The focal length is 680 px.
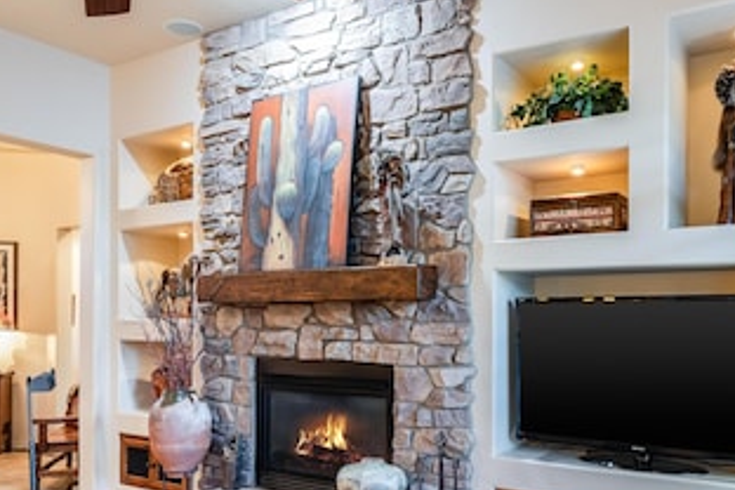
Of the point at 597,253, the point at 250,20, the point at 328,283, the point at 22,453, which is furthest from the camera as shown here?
the point at 22,453

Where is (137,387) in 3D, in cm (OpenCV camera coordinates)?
(-188, 118, 551)

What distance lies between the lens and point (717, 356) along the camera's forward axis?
3072mm

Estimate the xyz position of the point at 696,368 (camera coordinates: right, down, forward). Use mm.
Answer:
(1564, 594, 3122)

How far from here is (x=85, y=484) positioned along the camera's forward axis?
529 cm

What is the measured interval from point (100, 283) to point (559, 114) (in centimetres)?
376

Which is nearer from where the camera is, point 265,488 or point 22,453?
point 265,488

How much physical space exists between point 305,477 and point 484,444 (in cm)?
130

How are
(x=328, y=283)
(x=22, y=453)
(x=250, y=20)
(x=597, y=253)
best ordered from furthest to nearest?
(x=22, y=453)
(x=250, y=20)
(x=328, y=283)
(x=597, y=253)

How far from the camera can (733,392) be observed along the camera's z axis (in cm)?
302

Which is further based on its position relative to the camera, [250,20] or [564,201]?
[250,20]

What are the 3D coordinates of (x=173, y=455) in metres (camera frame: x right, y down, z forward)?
(-1.24, 1.36, 4.27)

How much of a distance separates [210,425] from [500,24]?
3.08 m

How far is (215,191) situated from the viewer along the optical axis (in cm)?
488

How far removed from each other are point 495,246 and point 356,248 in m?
0.92

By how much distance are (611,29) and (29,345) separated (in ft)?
21.8

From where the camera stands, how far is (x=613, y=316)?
133 inches

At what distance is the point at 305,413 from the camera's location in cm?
437

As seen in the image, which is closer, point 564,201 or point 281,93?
point 564,201

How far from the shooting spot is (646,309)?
129 inches

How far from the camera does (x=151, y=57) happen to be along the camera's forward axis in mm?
5467

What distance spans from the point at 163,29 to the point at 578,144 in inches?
122

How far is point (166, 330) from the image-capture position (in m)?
4.97
